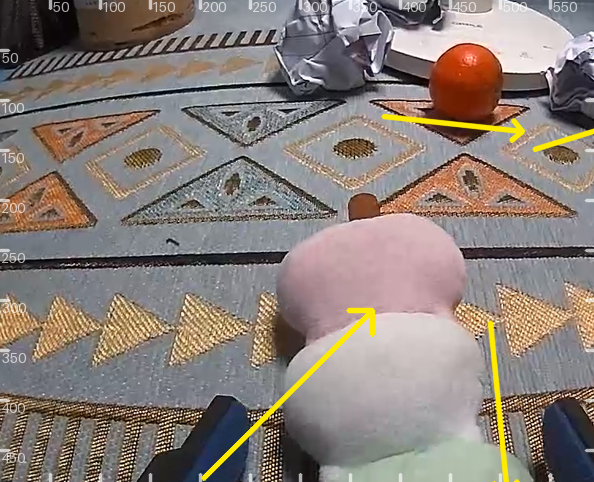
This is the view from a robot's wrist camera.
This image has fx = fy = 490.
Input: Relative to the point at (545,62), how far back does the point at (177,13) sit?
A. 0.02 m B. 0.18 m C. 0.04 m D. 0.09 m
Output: D
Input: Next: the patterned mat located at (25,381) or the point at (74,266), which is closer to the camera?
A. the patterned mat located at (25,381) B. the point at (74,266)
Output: A
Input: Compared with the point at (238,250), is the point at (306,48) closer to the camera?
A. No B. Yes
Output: A
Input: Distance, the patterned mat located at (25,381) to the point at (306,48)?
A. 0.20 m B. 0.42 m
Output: A
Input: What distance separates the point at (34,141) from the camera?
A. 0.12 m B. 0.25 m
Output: B
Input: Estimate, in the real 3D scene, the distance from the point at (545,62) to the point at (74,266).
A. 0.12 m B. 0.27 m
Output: B
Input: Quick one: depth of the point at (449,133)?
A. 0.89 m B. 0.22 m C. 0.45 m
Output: B
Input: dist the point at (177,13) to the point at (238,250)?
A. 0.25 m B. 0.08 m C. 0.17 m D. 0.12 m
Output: A
